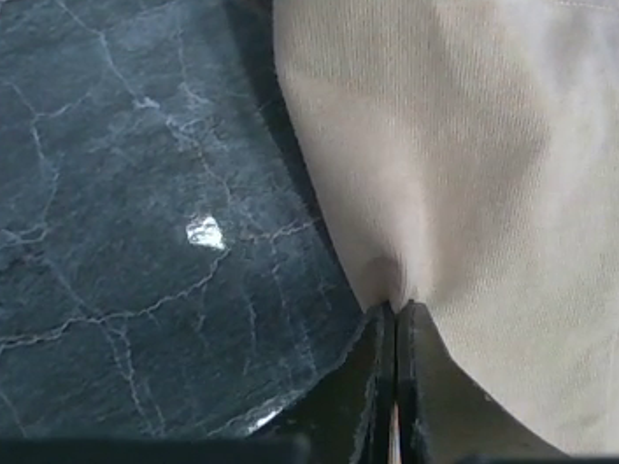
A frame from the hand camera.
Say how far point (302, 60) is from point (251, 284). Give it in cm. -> ~4.4 cm
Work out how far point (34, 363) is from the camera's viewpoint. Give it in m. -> ~0.124 m
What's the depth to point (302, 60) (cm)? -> ~12.7 cm
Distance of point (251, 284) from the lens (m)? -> ~0.138 m
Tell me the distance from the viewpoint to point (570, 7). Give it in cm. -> ~14.4 cm
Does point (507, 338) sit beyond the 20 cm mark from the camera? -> no
